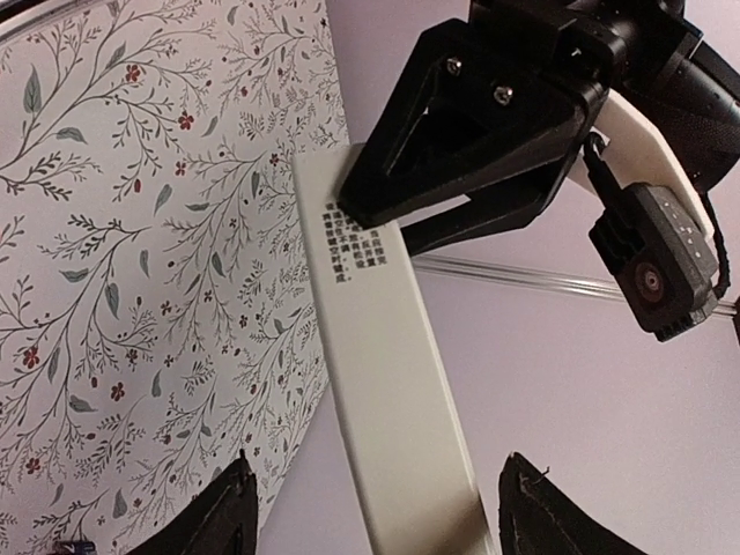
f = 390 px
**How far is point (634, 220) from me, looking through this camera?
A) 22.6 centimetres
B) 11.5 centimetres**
B)

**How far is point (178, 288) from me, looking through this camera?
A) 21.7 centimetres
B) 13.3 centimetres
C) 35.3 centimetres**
C)

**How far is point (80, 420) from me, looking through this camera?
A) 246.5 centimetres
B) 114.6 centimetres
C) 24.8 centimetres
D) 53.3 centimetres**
C)

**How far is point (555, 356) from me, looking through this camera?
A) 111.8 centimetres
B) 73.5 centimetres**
B)

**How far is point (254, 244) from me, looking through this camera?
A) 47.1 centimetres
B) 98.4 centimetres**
A)

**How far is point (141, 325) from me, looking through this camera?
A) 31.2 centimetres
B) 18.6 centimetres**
A)

